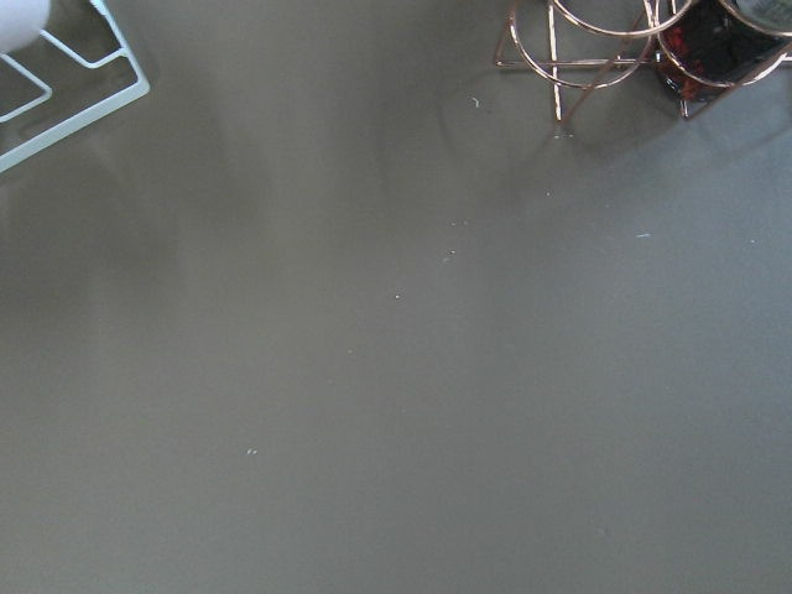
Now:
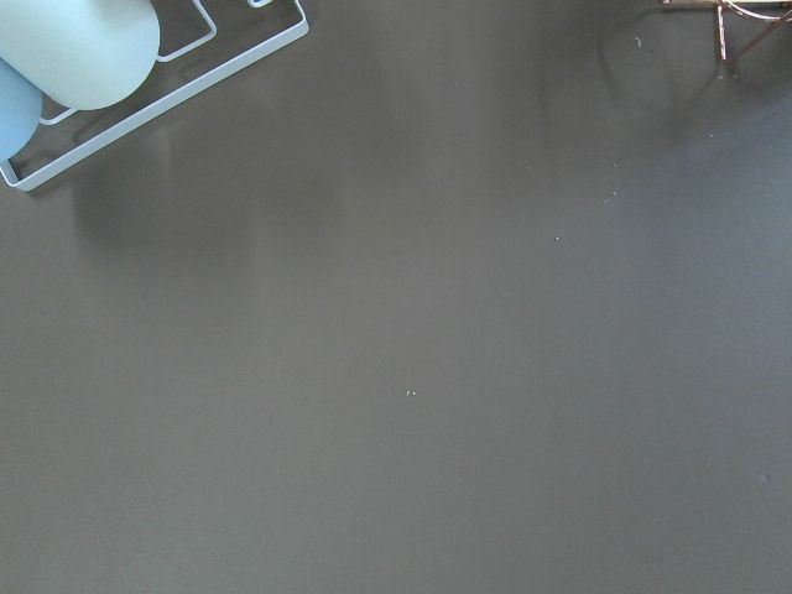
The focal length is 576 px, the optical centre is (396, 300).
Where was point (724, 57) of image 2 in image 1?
[559, 117]
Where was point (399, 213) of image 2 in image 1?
[239, 272]
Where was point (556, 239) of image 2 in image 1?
[396, 298]
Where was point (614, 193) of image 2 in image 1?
[453, 252]
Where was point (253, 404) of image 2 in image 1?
[89, 468]
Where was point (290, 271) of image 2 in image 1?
[128, 332]
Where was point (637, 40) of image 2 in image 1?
[475, 101]
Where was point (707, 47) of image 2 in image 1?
[543, 107]
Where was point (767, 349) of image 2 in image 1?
[603, 404]
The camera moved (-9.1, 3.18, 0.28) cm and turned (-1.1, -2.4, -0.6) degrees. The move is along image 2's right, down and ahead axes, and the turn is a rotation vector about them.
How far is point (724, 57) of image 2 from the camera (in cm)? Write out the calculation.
Same point in image 1: (559, 117)
Lens distortion: small
Corrected for the turn = (559, 117) rotated by (1.1, 2.4, 0.6) degrees = (589, 104)
Parallax in x = 589 - 724 = -135 px
Pixels from centre = 589 - 396 = 193 px
Depth = (focal length * move right - pixels from centre * move ahead) / parallax = (576 * (-9.1) - 193 * 0.28) / (-135) = (-5241.6 - 54.04) / (-135) = -5295.64 / (-135) = 39.2 cm
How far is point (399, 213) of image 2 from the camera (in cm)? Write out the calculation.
Same point in image 1: (239, 272)
Lens distortion: small
Corrected for the turn = (239, 272) rotated by (1.1, 2.4, 0.6) degrees = (265, 260)
Parallax in x = 265 - 399 = -134 px
Pixels from centre = 265 - 396 = -131 px
Depth = (focal length * move right - pixels from centre * move ahead) / parallax = (576 * (-9.1) - (-131) * 0.28) / (-134) = (-5241.6 - (-36.68)) / (-134) = -5204.92 / (-134) = 38.8 cm
